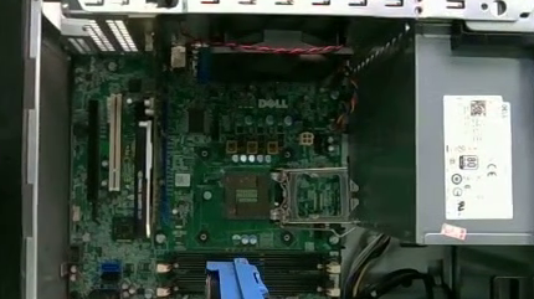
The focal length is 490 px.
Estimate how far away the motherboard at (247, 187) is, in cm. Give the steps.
Actual size ≈ 24.6 cm
Edges: (71, 184), (349, 189)
Size in pixels = √((349 - 71)² + (189 - 184)²) = 278 px
Distance from the camera = focal length · actual size / size in pixels = 490 · 24.6 / 278 = 43.4 cm
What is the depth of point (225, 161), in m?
0.444
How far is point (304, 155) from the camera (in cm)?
44.5
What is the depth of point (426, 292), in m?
0.449
